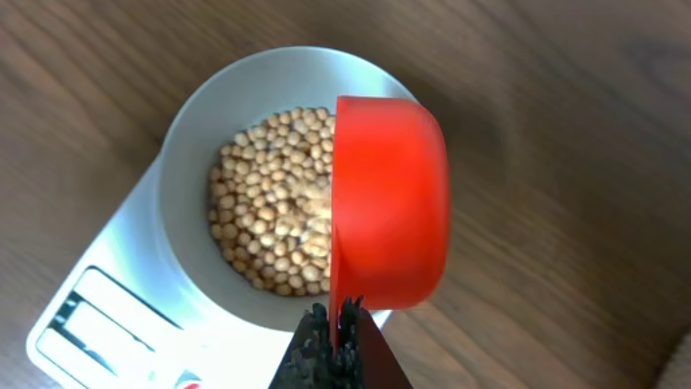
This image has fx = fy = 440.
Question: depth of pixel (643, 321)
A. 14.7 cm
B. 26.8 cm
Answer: B.

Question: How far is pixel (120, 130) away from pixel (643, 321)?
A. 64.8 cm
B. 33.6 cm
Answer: B.

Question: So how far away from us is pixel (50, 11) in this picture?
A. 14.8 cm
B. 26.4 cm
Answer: B.

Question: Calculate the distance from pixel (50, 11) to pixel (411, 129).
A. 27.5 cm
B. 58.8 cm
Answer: A.

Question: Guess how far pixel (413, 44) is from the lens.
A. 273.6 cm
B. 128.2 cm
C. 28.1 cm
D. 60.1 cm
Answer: C.

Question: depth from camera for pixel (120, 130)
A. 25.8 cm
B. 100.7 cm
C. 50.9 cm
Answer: A.

